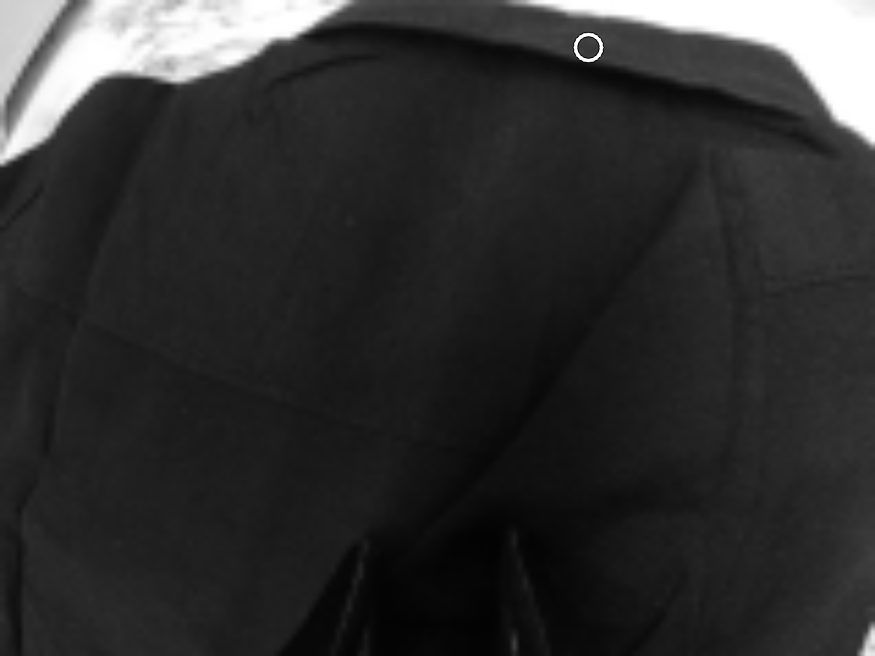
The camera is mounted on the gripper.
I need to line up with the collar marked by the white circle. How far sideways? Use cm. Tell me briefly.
Just about 4.3 cm to the right.
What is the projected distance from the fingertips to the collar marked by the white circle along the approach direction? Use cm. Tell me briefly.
6.7 cm in the pointing direction.
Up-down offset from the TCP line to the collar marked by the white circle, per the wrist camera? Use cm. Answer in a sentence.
Moving 10.8 cm up aligns it.
